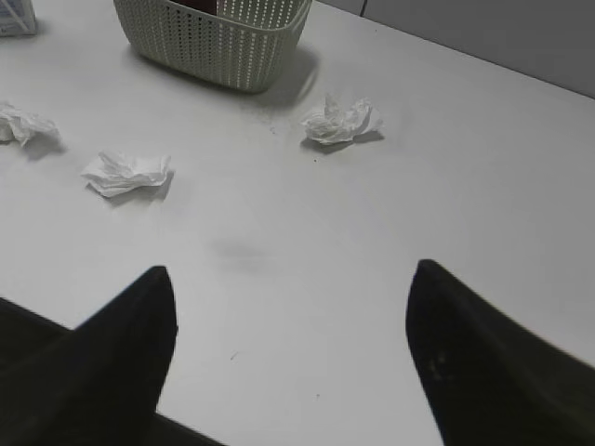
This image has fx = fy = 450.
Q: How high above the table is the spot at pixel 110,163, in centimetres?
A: 2.2 centimeters
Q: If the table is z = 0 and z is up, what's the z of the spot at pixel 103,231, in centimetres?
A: 0.0 centimeters
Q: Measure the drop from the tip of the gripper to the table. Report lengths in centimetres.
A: 23.3 centimeters
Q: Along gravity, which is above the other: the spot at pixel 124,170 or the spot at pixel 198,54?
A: the spot at pixel 198,54
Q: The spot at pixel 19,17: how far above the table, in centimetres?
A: 2.5 centimeters
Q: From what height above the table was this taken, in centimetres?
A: 34.3 centimeters
